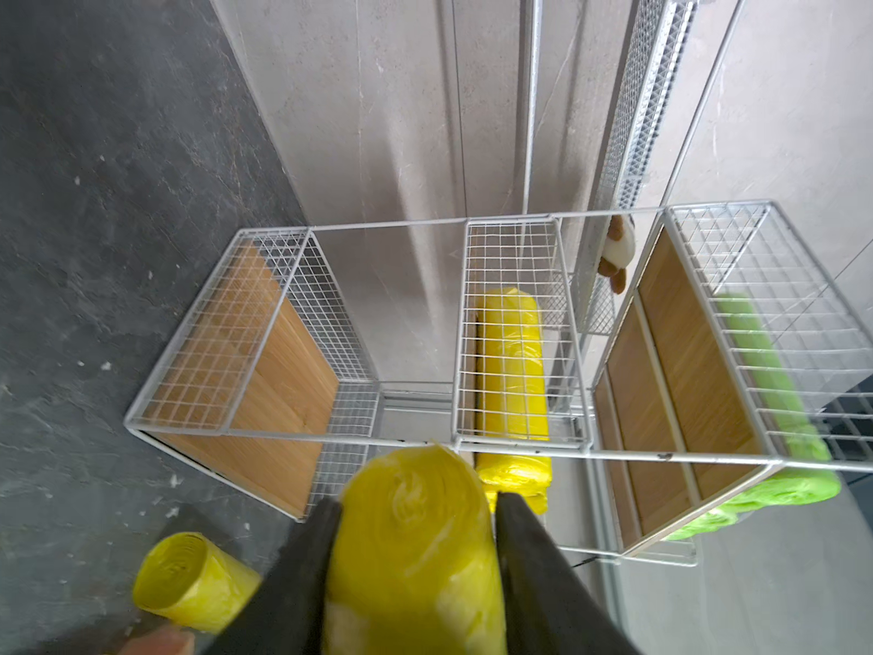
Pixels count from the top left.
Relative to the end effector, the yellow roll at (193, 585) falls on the left.
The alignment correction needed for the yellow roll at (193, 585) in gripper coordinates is 0.16 m left and 0.20 m down.
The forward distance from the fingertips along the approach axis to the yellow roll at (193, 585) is 0.09 m.
